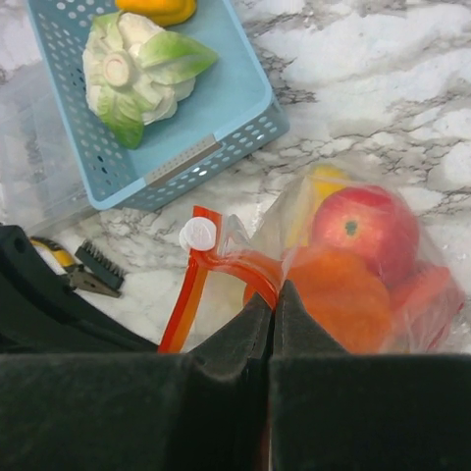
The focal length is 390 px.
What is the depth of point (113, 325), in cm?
20.4
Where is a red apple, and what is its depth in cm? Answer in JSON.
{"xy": [362, 220], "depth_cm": 27.1}
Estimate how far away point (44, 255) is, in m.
0.49
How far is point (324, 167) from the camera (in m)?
0.39
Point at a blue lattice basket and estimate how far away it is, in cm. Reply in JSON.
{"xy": [185, 156], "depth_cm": 34.6}
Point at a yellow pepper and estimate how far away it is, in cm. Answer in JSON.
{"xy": [164, 19], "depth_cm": 43.4}
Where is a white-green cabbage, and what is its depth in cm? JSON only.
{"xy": [141, 68], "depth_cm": 38.5}
